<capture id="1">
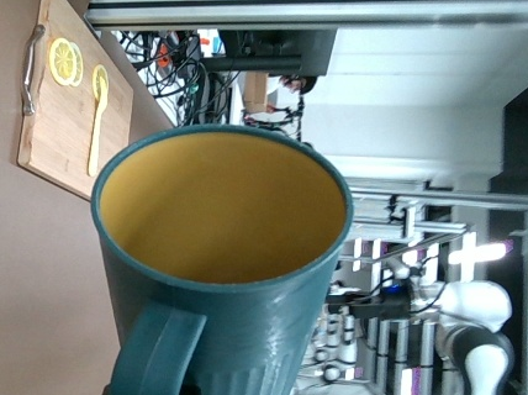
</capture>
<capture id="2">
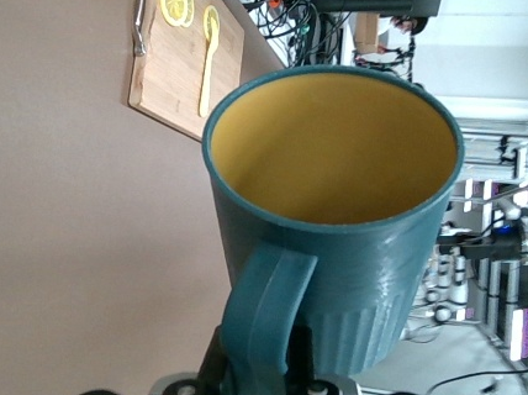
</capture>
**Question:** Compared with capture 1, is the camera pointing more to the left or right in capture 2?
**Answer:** left

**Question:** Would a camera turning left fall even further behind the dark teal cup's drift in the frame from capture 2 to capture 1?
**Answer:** no

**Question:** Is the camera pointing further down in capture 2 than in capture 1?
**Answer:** yes

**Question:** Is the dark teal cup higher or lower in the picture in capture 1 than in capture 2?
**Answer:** lower

